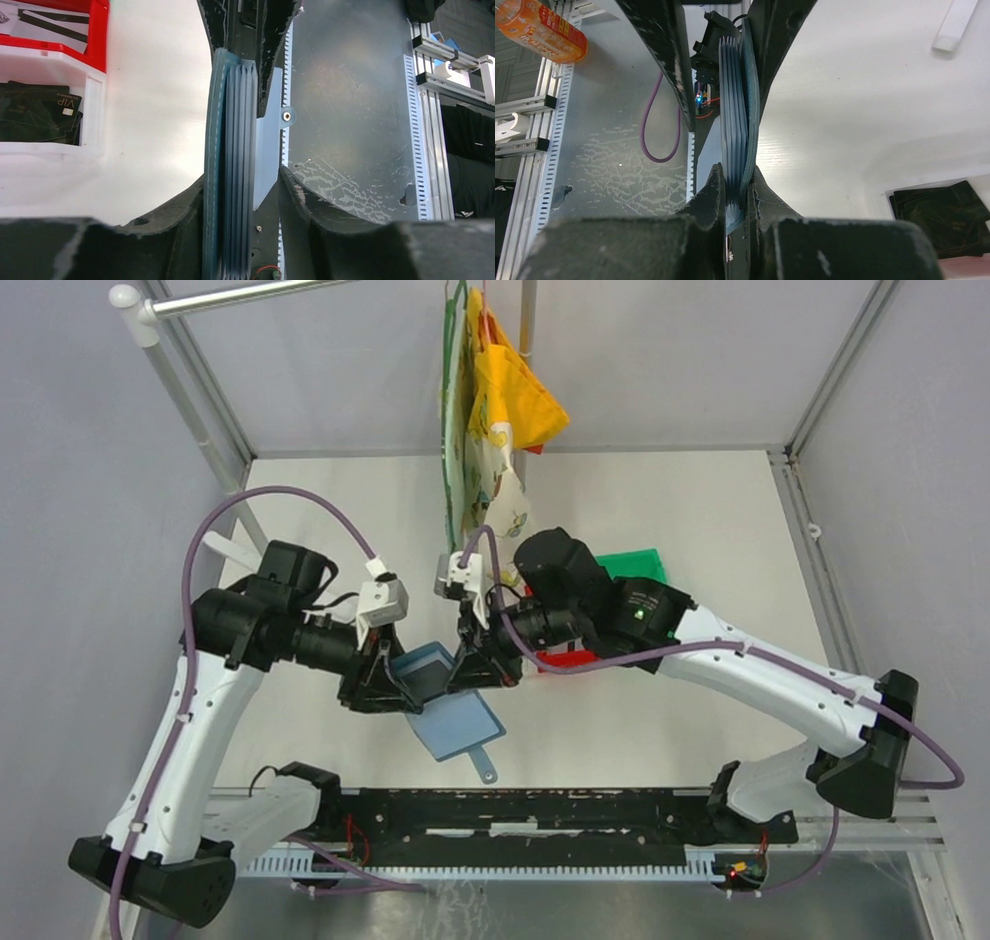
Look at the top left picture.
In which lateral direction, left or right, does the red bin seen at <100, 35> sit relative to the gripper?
left
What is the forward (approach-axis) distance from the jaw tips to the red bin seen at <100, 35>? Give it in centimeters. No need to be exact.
26 centimeters
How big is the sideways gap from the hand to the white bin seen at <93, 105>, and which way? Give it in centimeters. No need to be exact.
left: 21 centimeters
